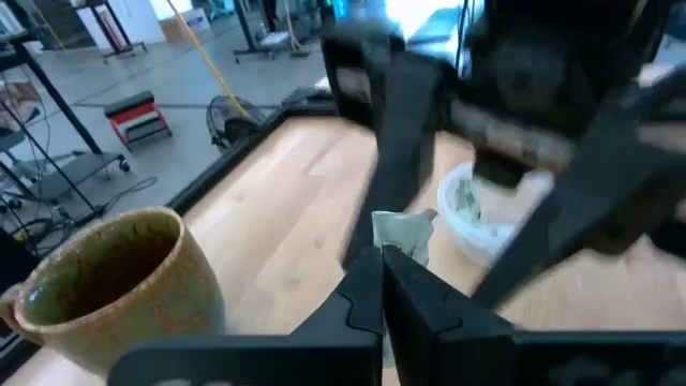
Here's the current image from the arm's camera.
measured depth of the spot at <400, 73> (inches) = 5.4
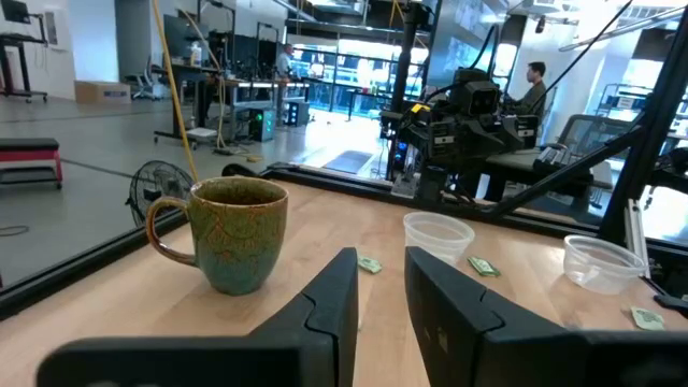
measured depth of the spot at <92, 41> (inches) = 224.5
